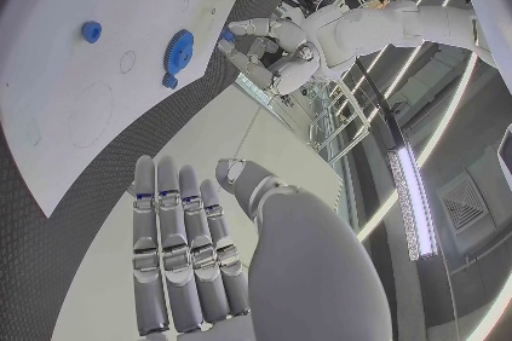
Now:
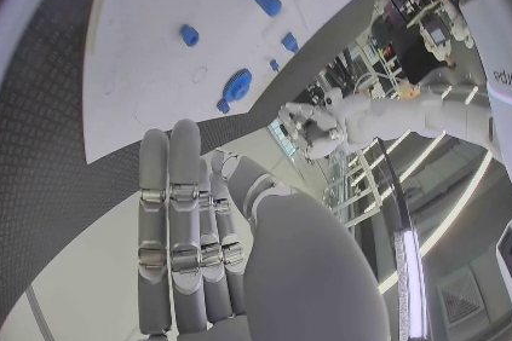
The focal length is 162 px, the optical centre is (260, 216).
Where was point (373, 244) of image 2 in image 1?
[368, 168]
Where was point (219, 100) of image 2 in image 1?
[164, 76]
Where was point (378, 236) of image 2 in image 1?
[372, 158]
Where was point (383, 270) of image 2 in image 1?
[382, 190]
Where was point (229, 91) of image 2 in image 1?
[170, 62]
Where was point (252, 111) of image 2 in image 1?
[209, 72]
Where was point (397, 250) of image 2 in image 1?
[394, 169]
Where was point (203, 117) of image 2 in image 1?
[152, 103]
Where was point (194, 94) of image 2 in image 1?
[130, 86]
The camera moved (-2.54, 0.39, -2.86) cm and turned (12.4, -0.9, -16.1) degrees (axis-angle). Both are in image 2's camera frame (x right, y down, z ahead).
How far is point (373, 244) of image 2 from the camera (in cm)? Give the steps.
In image 1: (368, 168)
Lens distortion: too large to triangulate
Estimated depth ≈ 213.7 cm
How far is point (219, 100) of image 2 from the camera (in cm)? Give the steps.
In image 1: (164, 76)
Lens distortion: too large to triangulate
Estimated depth ≈ 25.2 cm
